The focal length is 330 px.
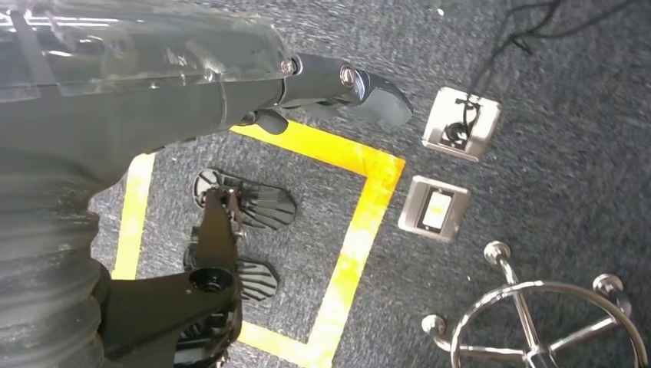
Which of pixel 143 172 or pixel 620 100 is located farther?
pixel 143 172

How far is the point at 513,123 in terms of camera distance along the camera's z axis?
615 mm

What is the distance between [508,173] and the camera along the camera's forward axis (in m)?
0.634

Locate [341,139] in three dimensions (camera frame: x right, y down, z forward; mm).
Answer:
(31, -85, 679)

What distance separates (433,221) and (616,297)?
0.351 m

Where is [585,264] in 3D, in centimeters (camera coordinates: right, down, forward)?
(50.9, 16.3, 64.2)

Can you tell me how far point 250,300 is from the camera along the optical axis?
0.787 meters

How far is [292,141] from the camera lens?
2.291 feet

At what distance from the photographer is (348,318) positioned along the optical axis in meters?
0.757

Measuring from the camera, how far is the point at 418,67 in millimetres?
625

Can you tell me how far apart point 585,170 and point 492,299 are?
0.979 ft

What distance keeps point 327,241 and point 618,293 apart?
0.564 m

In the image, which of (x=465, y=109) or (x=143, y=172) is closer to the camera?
(x=465, y=109)

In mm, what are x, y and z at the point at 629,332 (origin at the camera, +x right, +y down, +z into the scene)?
(512, 255, 555)

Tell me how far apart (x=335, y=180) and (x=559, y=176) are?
1.407 feet

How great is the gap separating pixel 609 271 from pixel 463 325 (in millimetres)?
314

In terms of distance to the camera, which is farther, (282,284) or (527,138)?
(282,284)

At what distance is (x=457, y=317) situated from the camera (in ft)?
2.327

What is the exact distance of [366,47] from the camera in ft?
2.079

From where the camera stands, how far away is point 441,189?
66.2 centimetres

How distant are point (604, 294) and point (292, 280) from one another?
0.630 m
